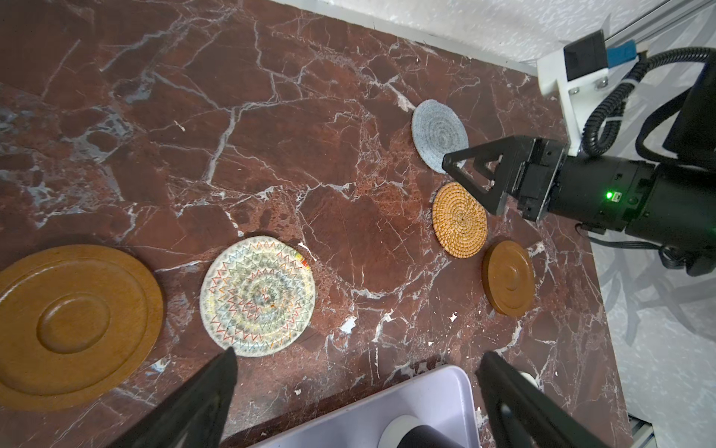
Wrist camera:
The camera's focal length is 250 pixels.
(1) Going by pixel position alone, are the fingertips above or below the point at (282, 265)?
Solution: below
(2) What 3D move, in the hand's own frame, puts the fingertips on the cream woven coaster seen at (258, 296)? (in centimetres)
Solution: 9 to the left, then 8 down, then 13 forward
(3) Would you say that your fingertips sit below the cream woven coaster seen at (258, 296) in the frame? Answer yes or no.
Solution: yes
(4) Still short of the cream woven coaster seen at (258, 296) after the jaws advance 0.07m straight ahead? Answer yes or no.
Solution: yes
